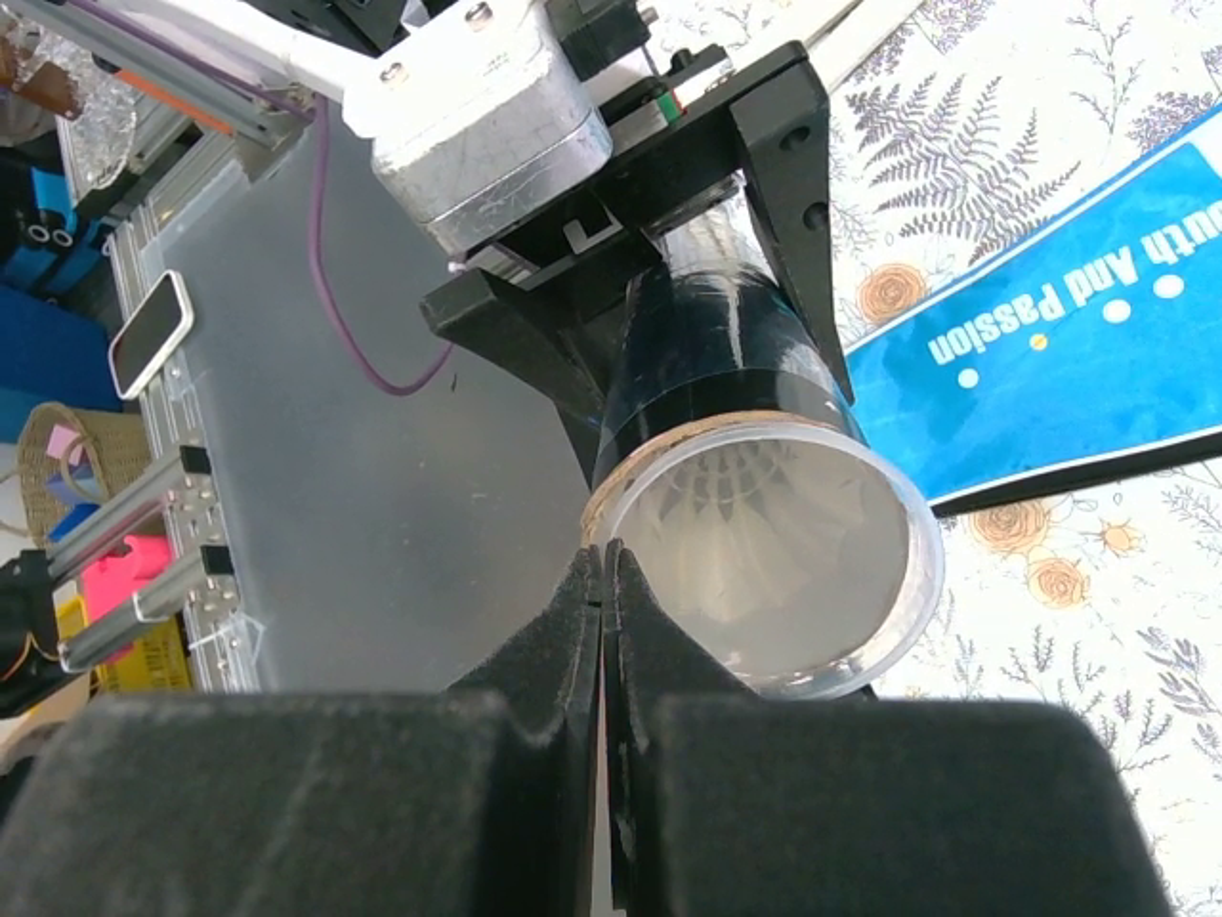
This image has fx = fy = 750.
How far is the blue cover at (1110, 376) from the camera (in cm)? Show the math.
Actual span ≈ 13.7 cm
Edges: (1022, 241), (1167, 463)
Apparent span = sqrt((1167 - 1022)^2 + (463 - 241)^2) = 265 px
Depth = focal length * actual span / apparent span = 750 * 13.7 / 265 = 38.8 cm
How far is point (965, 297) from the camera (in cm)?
41.6
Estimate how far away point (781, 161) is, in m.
0.194
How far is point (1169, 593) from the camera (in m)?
0.376
